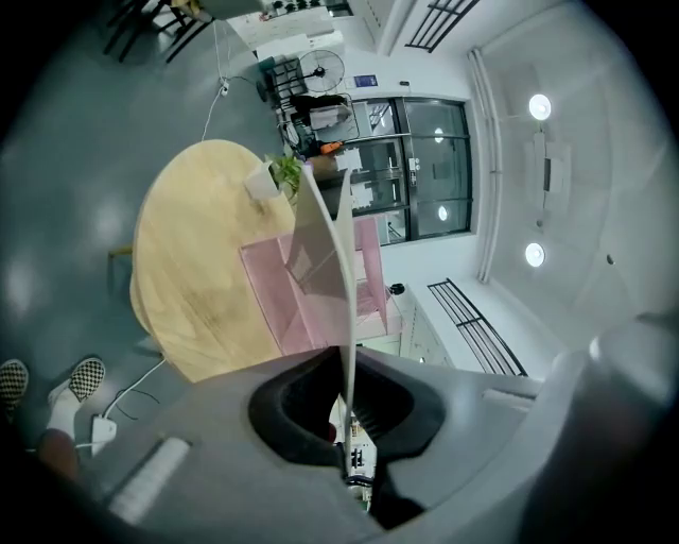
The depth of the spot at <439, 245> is three hundred seventy-six centimetres.
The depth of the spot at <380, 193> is three hundred forty-four centimetres.
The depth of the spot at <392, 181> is three hundred thirty centimetres.
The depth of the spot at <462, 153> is two hundred eighty-nine centimetres.
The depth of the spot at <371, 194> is three hundred forty-six centimetres.
